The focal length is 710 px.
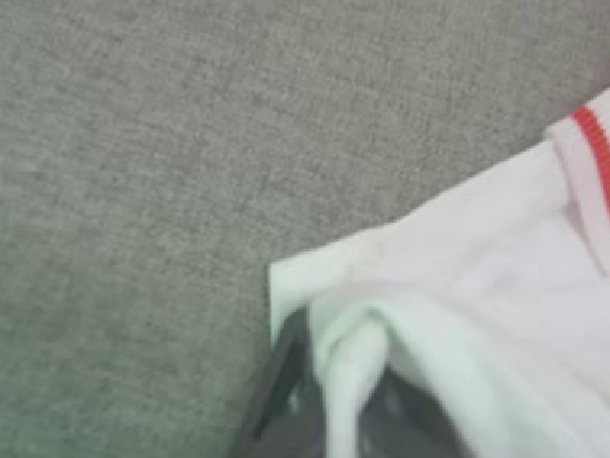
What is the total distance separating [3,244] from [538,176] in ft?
0.270

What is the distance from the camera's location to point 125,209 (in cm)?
10.2

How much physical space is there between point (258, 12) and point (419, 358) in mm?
69

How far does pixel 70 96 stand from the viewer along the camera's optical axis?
10.9 cm

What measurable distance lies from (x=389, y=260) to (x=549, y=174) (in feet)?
0.115

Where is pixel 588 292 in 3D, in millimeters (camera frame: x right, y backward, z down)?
(44, -109, 10)

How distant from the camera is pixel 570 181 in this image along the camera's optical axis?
11.8 cm

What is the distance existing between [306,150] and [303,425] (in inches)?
1.89

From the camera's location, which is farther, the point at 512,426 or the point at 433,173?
the point at 433,173

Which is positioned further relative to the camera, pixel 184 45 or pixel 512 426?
pixel 184 45

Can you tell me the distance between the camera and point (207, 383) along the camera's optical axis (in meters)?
0.093

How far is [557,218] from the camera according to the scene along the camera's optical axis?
0.382 feet

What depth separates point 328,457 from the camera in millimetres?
76

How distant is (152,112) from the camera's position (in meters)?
0.110

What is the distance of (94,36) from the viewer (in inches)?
4.55

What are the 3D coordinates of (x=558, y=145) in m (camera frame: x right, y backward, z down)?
(0.044, -0.121, -0.015)

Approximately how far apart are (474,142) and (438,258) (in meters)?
0.024

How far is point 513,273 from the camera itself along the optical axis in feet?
0.357

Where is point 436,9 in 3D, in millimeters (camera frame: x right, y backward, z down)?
(25, -133, -42)
